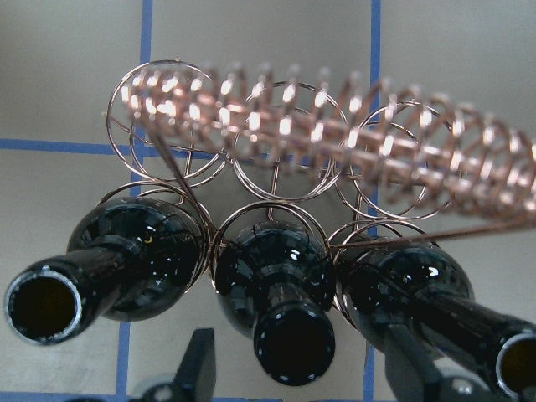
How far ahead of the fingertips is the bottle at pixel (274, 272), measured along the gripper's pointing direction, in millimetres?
The bottle at pixel (274, 272) is 45 millimetres ahead.
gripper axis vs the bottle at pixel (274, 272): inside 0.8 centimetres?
No.
